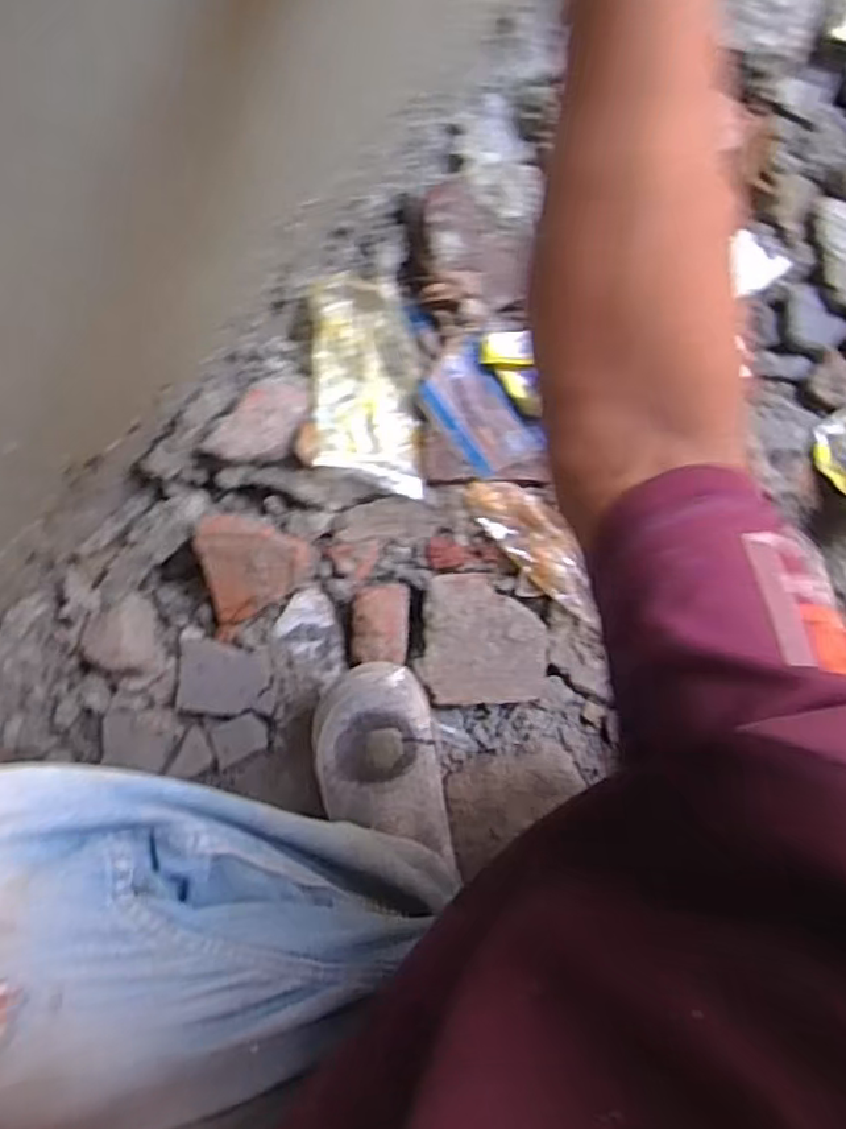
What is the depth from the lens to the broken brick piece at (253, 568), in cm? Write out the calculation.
Edges: (228, 513), (228, 638)
True size across the line of sight ≈ 10.1 cm
Size in the image = 638 - 513 = 125 px
Focal length ≈ 840 px
Distance = focal length * true size / size in the image = 840 * 10.1 / 125 = 67.9 cm
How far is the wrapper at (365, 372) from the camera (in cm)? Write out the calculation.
Edges: (389, 279), (389, 492)
True size across the line of sight ≈ 16.8 cm
Size in the image = 492 - 279 = 213 px
Distance = focal length * true size / size in the image = 840 * 16.8 / 213 = 66.3 cm
